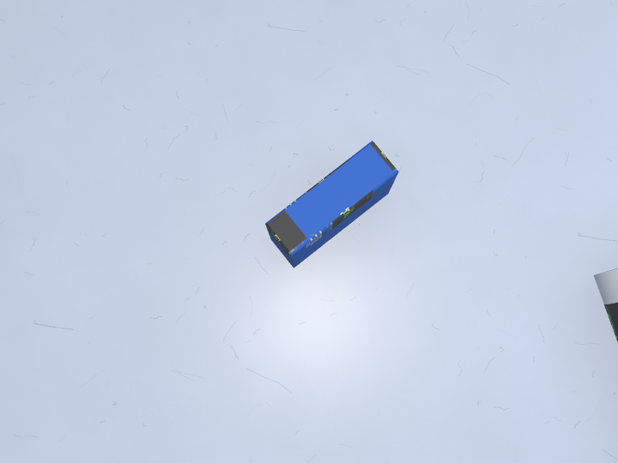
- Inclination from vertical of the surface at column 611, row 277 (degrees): 21 deg
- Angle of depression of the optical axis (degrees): 80 deg
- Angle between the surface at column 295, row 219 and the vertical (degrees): 90 deg
